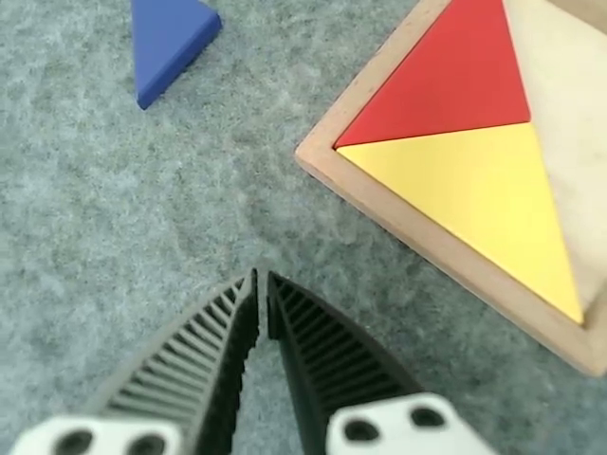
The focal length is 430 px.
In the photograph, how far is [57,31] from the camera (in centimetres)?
18.8

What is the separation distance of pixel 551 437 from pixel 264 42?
0.18 metres

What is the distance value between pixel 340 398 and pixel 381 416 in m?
0.01

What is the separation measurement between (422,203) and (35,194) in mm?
151

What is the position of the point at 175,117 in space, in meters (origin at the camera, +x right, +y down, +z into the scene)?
(-0.050, -0.046, 0.178)

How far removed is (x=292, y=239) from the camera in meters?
0.16

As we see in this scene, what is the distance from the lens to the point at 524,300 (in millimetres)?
145

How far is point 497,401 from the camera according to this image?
0.15 m

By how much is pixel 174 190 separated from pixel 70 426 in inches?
4.36

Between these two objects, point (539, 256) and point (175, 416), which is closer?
point (175, 416)

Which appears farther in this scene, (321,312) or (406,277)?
(406,277)

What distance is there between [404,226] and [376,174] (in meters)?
0.02

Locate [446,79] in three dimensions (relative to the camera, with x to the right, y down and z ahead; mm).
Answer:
(56, -56, 161)

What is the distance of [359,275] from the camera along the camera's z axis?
159 mm

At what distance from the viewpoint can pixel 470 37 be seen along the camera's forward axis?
16.3cm

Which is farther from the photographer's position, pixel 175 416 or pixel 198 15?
pixel 198 15

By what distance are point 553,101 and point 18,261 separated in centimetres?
21.4

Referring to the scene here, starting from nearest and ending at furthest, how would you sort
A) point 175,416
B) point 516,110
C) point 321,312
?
point 175,416 → point 321,312 → point 516,110

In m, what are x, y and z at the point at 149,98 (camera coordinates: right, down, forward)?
(-0.062, -0.055, 0.181)

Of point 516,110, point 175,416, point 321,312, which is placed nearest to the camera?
point 175,416

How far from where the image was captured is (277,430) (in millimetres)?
153

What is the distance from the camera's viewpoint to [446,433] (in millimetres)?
71

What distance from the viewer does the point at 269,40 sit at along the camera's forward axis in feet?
0.59
